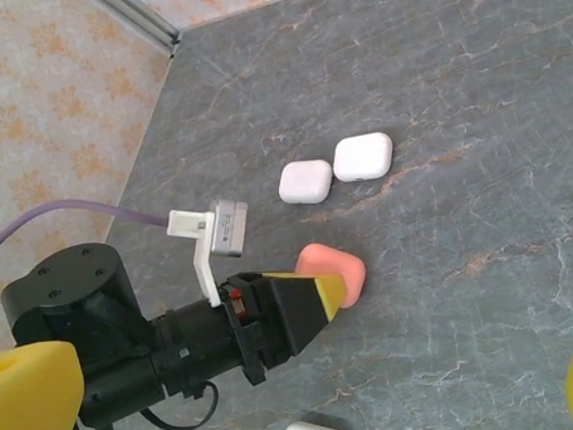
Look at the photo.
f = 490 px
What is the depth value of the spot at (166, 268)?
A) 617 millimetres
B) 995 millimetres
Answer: A
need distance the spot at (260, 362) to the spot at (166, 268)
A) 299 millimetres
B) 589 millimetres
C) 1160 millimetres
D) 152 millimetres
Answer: A
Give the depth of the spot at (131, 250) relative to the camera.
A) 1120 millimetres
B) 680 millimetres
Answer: B
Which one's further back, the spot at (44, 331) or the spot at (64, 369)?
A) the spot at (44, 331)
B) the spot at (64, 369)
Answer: A
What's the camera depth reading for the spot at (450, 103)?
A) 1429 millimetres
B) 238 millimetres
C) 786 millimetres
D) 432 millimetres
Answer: D
